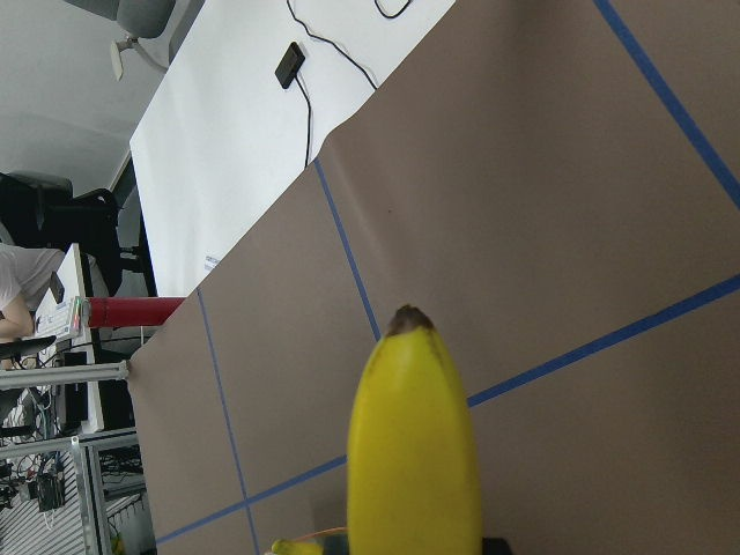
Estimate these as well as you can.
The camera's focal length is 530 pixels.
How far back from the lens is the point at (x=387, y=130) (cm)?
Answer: Approx. 66.8 centimeters.
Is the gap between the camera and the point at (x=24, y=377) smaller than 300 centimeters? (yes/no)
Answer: Yes.
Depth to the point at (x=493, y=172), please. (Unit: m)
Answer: Approx. 0.558 meters.
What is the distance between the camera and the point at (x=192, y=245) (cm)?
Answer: Approx. 128.6 centimeters.
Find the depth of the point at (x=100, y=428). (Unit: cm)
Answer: Approx. 173.1 centimeters.
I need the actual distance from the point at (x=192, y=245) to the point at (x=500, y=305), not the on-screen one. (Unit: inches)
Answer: Approx. 36.7 inches.
